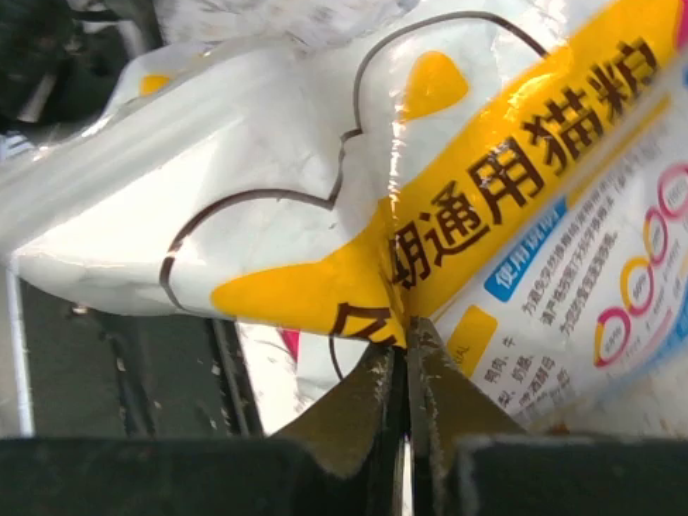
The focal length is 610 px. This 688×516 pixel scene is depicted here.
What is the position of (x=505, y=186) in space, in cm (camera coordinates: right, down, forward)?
(3.7, -1.6, 13.5)

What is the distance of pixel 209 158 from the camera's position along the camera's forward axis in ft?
0.360

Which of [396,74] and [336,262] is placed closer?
[336,262]

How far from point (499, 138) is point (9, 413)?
0.378 metres

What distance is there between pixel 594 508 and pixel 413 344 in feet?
0.294

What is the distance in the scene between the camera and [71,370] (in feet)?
1.299

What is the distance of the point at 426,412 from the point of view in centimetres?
8.8

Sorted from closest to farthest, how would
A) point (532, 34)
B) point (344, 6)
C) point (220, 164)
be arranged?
point (220, 164) < point (532, 34) < point (344, 6)

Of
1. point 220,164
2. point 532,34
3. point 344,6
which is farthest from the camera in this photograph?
point 344,6

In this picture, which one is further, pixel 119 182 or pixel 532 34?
pixel 532 34

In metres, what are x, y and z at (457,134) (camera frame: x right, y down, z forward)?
(0.026, -0.028, 0.136)

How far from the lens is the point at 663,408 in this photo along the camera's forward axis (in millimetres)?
285

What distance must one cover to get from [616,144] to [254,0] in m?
0.397

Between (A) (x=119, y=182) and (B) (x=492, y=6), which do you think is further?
(B) (x=492, y=6)

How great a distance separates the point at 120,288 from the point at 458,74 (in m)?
0.085

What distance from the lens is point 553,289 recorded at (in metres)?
0.147

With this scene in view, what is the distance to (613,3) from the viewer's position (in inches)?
5.20

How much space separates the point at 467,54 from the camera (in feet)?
0.453

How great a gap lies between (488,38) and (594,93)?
27mm

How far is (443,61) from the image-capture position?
139 mm

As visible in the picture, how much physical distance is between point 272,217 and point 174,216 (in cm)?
1.7

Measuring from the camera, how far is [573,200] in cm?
14.7

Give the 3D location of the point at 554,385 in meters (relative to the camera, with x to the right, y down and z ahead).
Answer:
(0.054, 0.033, 0.151)
